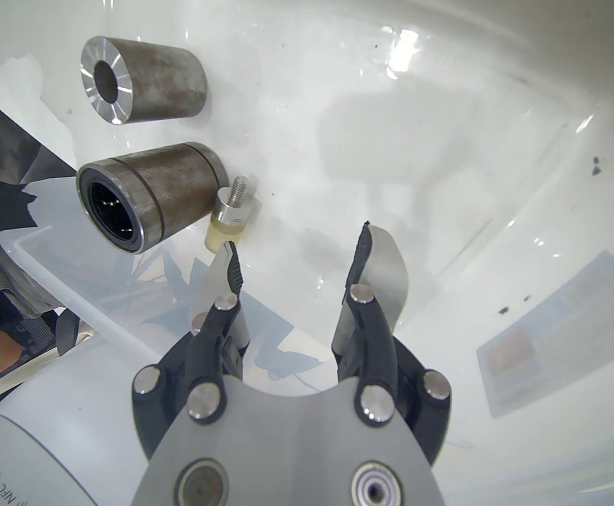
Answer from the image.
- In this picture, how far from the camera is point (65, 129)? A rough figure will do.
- From the lens, point (65, 129) is about 8 inches away.
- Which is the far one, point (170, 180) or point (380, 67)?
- Of point (170, 180) and point (380, 67), the more remote from the camera is point (170, 180).
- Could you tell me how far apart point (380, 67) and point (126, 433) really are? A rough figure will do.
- The distance separating point (380, 67) and point (126, 433) is roughly 14 inches.
